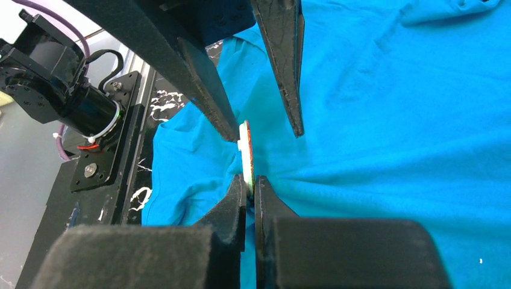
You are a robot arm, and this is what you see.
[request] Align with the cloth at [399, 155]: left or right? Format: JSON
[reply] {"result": "right"}
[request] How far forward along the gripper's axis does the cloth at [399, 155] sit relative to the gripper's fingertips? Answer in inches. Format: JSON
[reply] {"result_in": 1.6}
